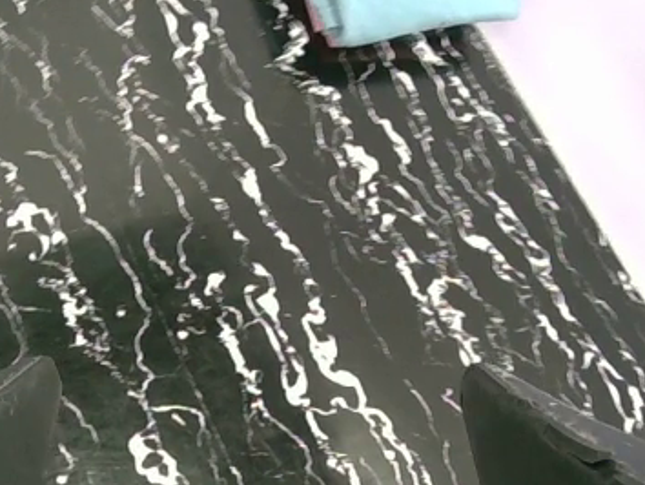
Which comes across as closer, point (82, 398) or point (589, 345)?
point (82, 398)

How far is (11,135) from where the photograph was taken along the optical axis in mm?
536

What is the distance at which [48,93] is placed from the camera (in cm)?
56.6

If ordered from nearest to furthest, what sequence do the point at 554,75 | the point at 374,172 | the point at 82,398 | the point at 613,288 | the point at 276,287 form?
1. the point at 82,398
2. the point at 276,287
3. the point at 374,172
4. the point at 613,288
5. the point at 554,75

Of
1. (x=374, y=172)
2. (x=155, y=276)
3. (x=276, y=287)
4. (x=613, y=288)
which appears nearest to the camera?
(x=155, y=276)

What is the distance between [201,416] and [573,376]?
0.381 m

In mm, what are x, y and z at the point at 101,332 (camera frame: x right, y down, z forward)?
(-161, 65, 502)

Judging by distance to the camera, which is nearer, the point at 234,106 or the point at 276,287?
the point at 276,287

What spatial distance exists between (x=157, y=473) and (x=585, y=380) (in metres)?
0.435

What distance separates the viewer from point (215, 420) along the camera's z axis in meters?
0.514

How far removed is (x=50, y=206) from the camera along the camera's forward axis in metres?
0.525

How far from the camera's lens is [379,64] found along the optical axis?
0.762 metres

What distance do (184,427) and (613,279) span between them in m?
0.509

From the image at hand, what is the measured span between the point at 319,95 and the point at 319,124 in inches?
1.37

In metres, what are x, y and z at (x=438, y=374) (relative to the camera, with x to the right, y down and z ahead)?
(0.100, 0.116, 0.625)

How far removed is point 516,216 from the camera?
2.488ft

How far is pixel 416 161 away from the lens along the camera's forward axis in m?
0.725

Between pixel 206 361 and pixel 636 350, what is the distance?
472 mm

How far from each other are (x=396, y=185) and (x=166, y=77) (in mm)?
238

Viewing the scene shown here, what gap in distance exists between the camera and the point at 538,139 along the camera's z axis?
83.0 cm

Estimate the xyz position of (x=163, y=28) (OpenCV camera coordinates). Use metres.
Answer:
(-0.146, -0.194, 0.649)

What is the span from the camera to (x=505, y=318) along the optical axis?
27.19 inches

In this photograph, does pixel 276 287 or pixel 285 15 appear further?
pixel 285 15
